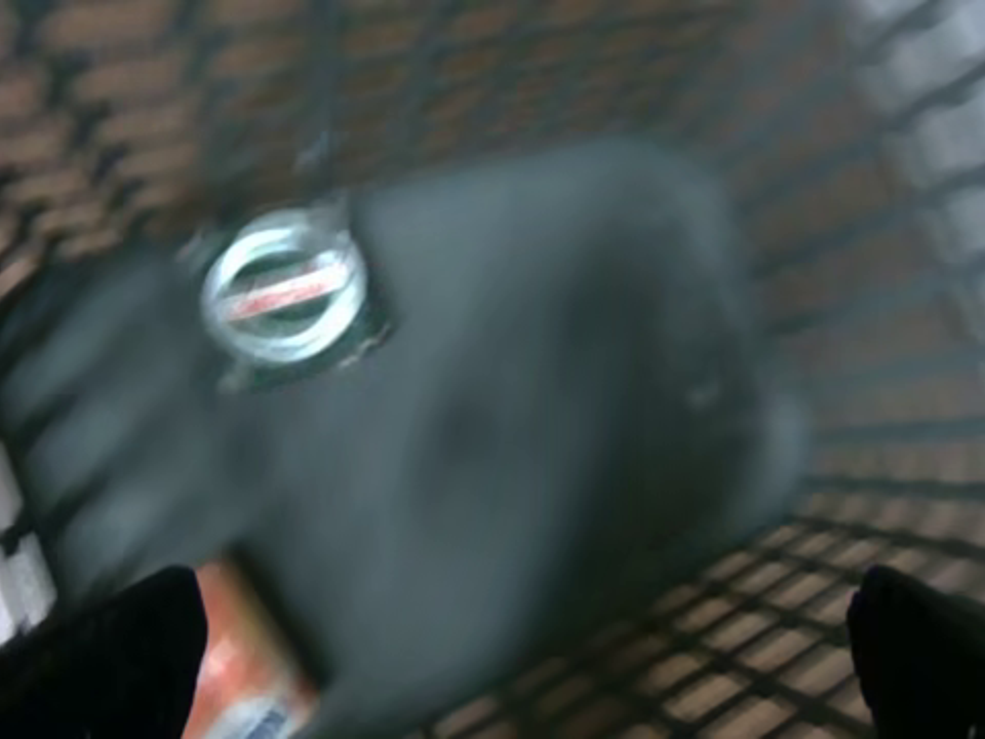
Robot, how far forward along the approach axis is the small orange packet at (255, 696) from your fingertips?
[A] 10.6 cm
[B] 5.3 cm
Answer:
A
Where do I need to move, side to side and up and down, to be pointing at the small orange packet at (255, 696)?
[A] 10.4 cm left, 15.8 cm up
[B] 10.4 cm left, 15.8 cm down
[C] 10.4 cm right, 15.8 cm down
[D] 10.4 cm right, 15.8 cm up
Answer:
B
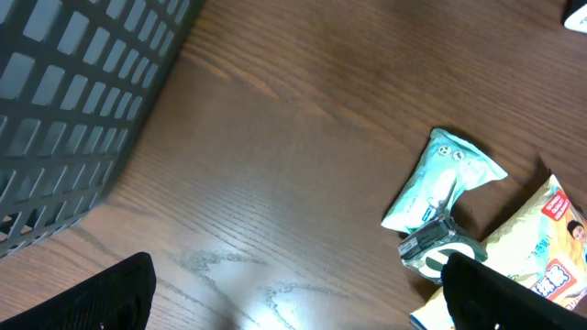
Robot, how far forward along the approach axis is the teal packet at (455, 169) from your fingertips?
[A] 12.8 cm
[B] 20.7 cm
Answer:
B
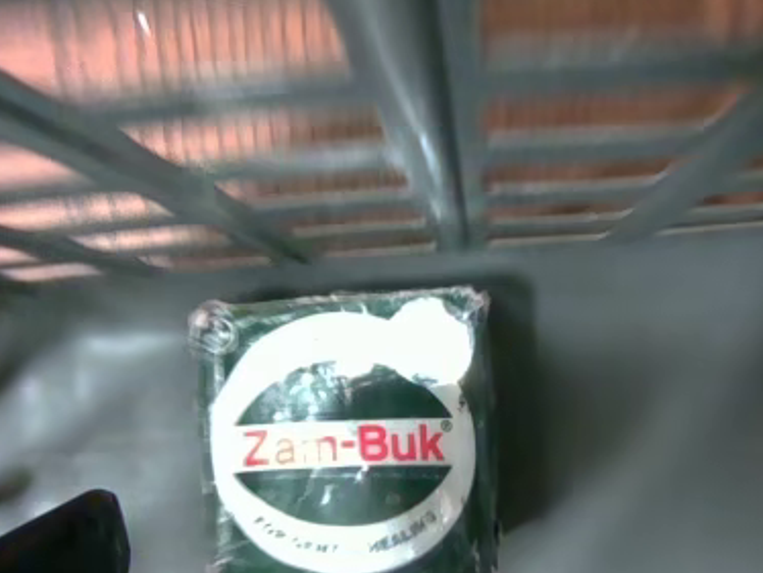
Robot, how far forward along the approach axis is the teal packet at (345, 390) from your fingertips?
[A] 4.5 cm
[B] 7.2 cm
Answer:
A
